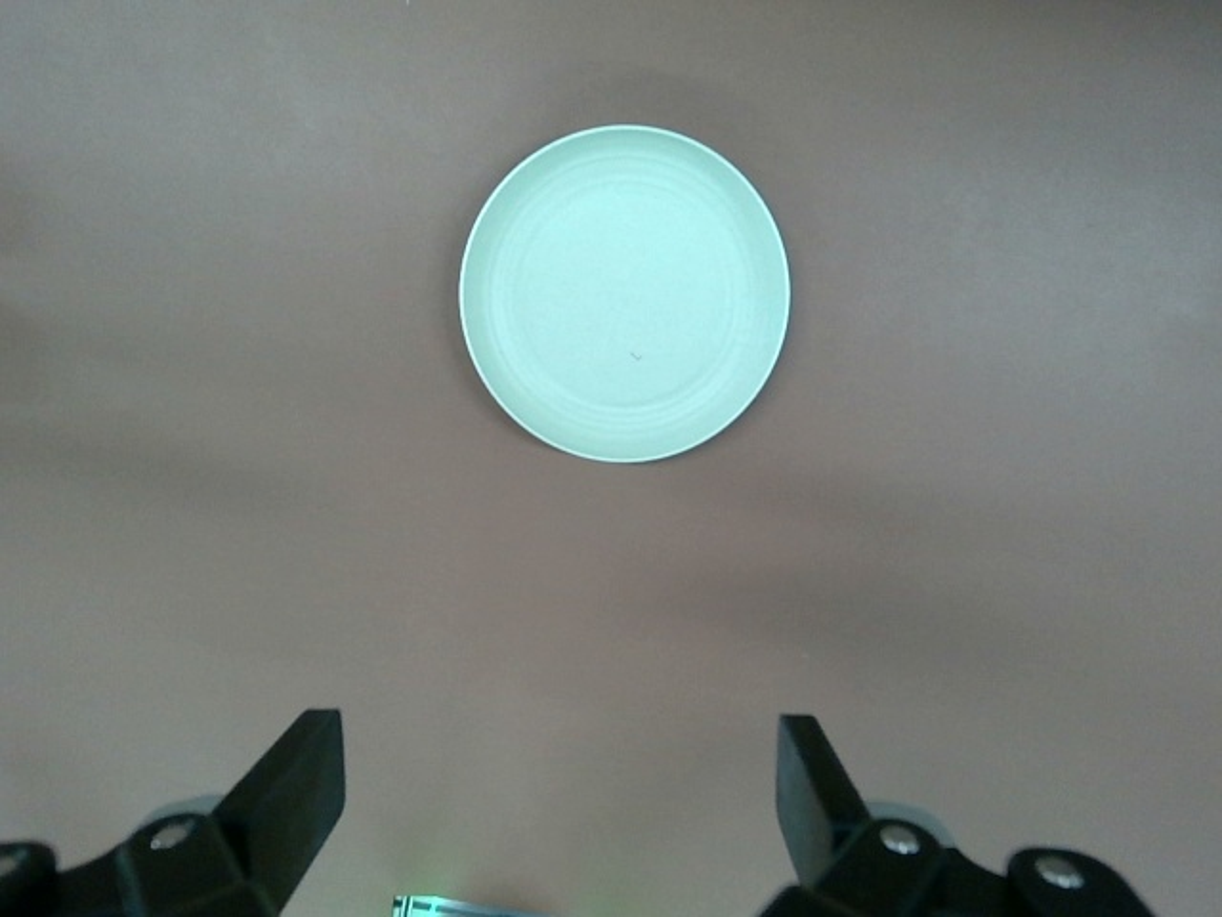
Wider than 19 inches? I mean the plate at x=625, y=281.

no

Tell me how far into the scene the plate at x=625, y=281 sits, measured from the camera. A rough figure will do.

The camera is 20 inches from the plate at x=625, y=281.

